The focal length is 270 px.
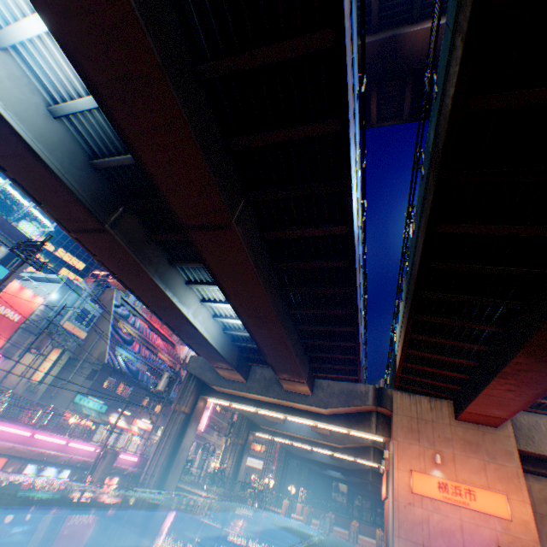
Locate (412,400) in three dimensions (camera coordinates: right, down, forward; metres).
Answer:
(9.25, 8.45, 18.22)

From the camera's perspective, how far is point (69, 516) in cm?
1580

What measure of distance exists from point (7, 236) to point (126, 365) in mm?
17673

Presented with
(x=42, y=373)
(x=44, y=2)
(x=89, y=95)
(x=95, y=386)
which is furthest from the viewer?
(x=95, y=386)

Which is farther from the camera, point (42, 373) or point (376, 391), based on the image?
point (42, 373)

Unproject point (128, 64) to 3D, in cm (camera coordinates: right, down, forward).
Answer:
(-297, -428, 560)

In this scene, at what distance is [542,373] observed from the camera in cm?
1059

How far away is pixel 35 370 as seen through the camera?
83.8 feet

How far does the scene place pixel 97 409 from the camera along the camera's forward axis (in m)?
29.4

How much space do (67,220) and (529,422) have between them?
2630cm

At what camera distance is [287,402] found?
21062mm

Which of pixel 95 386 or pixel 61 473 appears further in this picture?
pixel 95 386

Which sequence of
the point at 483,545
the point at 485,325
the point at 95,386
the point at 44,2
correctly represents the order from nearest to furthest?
the point at 44,2
the point at 485,325
the point at 483,545
the point at 95,386

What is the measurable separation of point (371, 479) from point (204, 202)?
55044mm

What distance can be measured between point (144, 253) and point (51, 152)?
4.76 meters

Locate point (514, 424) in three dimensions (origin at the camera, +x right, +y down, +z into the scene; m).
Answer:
(14.48, 9.05, 16.41)

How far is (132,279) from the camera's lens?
43.2ft

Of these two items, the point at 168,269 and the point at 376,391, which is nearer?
the point at 168,269

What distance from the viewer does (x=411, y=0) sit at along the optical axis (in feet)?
50.2

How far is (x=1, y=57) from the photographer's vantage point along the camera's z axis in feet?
24.1

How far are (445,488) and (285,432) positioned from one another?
20337 mm

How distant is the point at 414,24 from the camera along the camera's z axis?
15.7 meters

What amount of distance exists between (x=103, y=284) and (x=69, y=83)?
34115mm
